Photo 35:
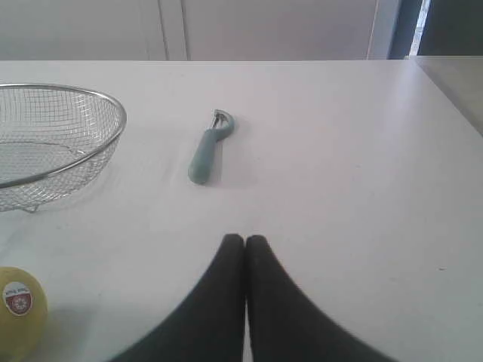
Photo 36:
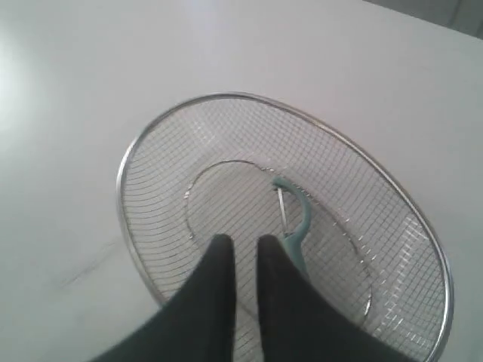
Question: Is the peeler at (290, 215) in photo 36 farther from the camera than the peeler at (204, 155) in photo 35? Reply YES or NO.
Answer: NO

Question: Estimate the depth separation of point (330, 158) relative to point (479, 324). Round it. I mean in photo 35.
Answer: 17 centimetres

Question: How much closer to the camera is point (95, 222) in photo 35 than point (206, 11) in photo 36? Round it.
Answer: 17 centimetres

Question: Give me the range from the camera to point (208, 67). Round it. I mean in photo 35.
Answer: 68 centimetres

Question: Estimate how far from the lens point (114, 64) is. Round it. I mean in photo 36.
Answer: 51 centimetres

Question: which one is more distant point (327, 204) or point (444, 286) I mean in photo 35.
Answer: point (327, 204)

